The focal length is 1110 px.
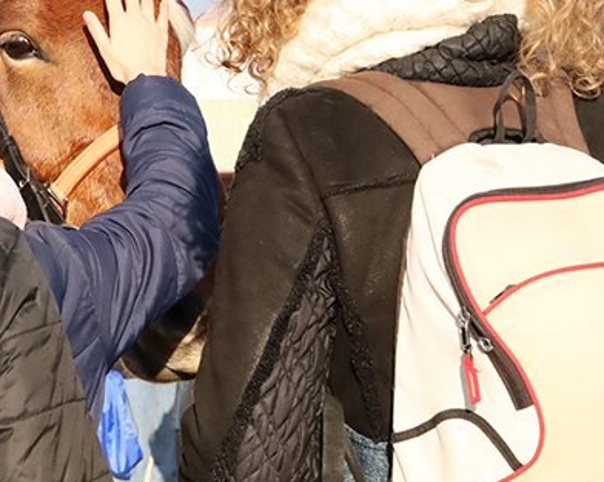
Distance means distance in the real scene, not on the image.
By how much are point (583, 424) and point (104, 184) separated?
1508 millimetres

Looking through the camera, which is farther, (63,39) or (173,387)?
(173,387)

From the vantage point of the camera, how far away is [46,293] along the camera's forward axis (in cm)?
151

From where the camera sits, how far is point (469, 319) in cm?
146

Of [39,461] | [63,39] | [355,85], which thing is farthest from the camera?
[63,39]

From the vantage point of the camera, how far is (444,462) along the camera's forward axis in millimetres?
1485

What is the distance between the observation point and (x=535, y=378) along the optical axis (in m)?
1.43

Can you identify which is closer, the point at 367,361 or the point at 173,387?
the point at 367,361

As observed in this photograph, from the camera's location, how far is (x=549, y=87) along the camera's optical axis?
1.80 meters

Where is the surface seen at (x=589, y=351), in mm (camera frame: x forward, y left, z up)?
(1426, -351, -137)

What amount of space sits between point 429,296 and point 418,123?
11.3 inches

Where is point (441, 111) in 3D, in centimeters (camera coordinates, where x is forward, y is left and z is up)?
(169, -20, 19)

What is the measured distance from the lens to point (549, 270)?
1.46 meters

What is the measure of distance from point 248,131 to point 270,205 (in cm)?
18

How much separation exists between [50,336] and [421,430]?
1.69ft

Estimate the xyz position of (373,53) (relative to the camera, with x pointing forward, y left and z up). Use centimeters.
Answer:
(175, -11, 29)

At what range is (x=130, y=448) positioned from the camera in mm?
4918

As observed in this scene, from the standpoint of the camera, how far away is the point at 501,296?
1444 mm

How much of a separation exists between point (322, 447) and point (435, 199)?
42 centimetres

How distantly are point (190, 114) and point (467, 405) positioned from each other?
97 centimetres

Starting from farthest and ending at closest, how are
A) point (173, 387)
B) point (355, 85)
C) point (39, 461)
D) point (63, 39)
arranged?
point (173, 387), point (63, 39), point (355, 85), point (39, 461)

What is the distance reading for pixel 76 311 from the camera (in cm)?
169

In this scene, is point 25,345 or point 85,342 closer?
point 25,345
